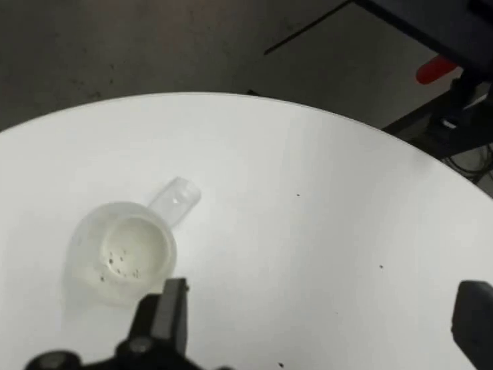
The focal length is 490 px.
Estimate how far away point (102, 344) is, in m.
0.458
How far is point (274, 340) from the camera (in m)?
0.467
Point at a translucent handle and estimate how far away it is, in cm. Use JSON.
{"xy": [177, 199], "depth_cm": 46.1}
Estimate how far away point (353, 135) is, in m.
0.469
